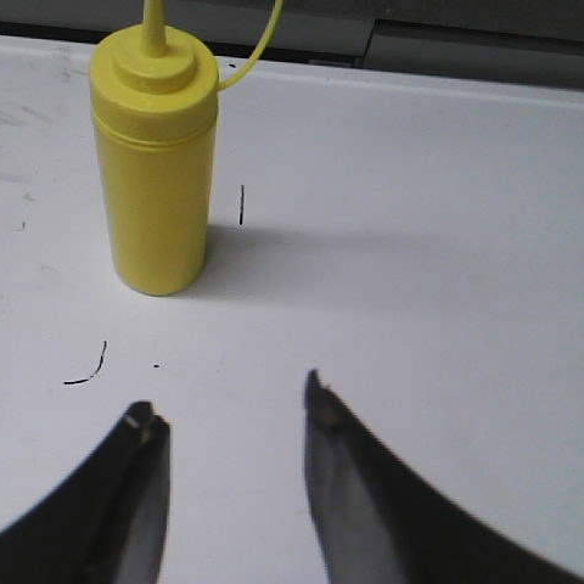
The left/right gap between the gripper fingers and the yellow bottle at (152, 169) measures 1.5 in left.
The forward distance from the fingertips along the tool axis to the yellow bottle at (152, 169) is 7.7 in.
